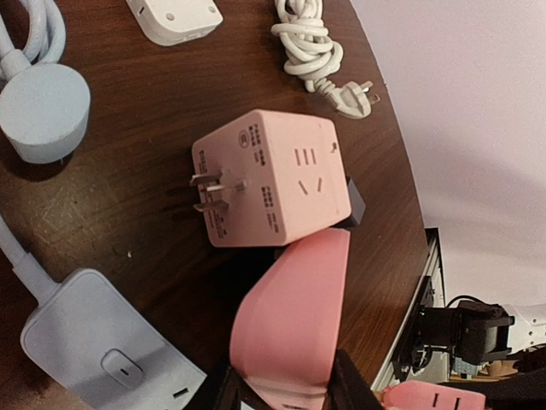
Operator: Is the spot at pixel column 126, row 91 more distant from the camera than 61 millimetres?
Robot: yes
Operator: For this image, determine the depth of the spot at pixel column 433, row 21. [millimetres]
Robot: approximately 361 millimetres
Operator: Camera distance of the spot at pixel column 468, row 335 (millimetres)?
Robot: approximately 312 millimetres
